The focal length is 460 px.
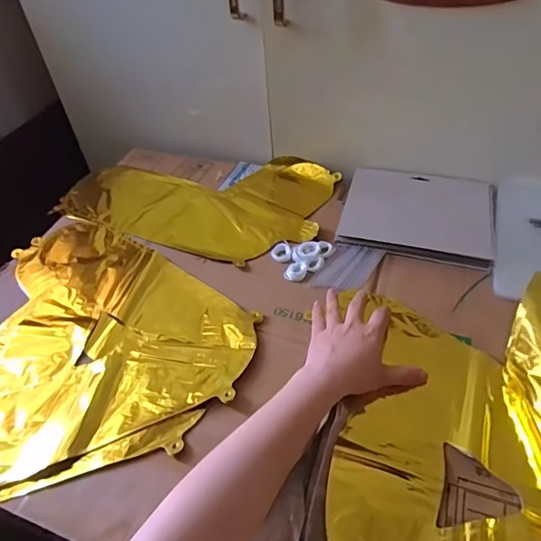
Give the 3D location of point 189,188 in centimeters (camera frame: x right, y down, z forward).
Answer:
(-13.0, -13.3, 74.5)

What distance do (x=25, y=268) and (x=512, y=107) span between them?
70.9 cm

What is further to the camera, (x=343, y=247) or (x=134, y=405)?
(x=343, y=247)

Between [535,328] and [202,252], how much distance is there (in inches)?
15.97

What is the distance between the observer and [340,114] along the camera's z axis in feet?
2.33

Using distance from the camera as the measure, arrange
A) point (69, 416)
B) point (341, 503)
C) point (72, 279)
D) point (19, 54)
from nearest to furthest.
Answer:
point (341, 503) < point (69, 416) < point (72, 279) < point (19, 54)

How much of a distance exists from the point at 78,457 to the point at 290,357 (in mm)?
233

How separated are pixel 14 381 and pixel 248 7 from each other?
1.834ft

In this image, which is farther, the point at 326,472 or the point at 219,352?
the point at 219,352

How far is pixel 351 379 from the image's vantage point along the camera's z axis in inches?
17.10

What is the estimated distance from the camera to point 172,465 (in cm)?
43.8

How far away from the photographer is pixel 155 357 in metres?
0.52

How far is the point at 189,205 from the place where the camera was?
2.324 ft

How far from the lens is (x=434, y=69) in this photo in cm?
63.7

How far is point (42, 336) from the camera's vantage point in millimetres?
545

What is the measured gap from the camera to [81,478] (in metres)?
0.44

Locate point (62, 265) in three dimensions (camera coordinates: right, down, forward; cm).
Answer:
(-28.5, -0.7, 63.5)

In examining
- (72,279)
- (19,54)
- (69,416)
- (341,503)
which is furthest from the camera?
(19,54)

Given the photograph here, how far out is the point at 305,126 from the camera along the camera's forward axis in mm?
735

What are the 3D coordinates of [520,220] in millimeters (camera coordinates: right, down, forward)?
(342, -69, 633)

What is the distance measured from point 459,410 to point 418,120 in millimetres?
426

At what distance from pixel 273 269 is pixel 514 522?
358mm

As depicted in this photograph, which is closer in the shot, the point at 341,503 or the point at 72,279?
the point at 341,503
